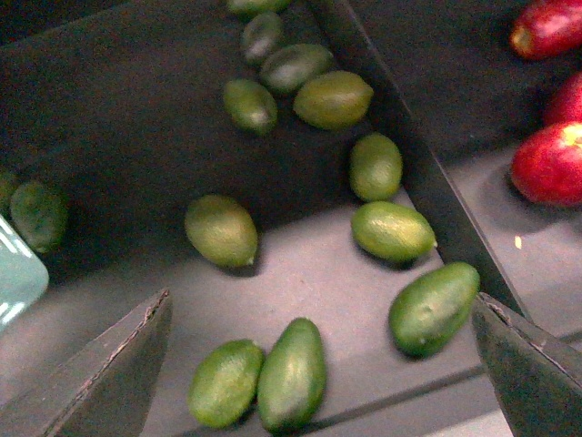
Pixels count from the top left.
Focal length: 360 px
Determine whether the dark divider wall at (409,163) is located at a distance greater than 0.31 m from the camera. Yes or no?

yes

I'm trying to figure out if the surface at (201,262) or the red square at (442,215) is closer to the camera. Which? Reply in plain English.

I don't see a red square.

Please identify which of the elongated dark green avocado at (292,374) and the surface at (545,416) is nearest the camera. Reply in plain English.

It's the surface at (545,416).

